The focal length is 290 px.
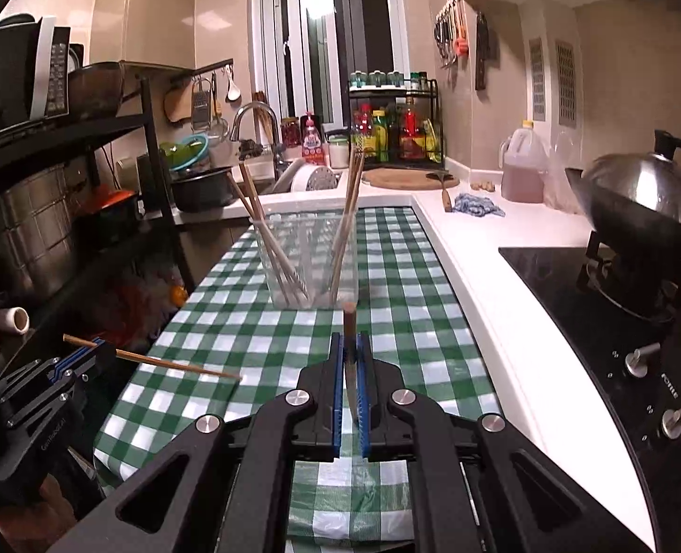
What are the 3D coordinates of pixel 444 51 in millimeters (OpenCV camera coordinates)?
(410, -907, 848)

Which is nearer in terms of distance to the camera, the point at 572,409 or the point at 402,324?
the point at 572,409

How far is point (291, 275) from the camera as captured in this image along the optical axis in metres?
0.44

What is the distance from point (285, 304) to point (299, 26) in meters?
1.46

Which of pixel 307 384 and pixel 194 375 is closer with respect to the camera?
pixel 307 384

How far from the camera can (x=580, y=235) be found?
50.7 centimetres

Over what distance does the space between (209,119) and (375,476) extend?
1.58m

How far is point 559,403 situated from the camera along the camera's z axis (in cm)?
19.4

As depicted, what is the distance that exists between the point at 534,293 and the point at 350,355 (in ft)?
1.14

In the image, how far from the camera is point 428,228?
0.61 m

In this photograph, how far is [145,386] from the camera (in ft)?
1.04

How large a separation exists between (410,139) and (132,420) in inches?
49.35

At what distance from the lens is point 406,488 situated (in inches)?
8.07

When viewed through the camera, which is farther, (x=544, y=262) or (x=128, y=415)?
(x=544, y=262)

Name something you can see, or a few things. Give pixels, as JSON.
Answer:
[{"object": "clear plastic container", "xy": [308, 264]}, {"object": "lidded steel wok", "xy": [650, 217]}]

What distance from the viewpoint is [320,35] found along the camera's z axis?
108.1 centimetres

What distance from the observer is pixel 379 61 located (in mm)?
1131

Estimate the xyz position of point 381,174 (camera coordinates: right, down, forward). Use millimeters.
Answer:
(147, -373, 1004)
